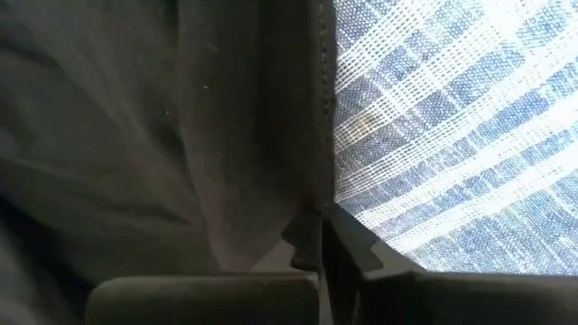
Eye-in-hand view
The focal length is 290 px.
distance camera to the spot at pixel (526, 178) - 3.7 in
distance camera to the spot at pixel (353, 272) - 2.6 in
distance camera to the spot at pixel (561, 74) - 3.1 in
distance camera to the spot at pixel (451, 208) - 4.1 in
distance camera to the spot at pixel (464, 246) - 4.3 in
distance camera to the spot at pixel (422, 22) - 3.2 in
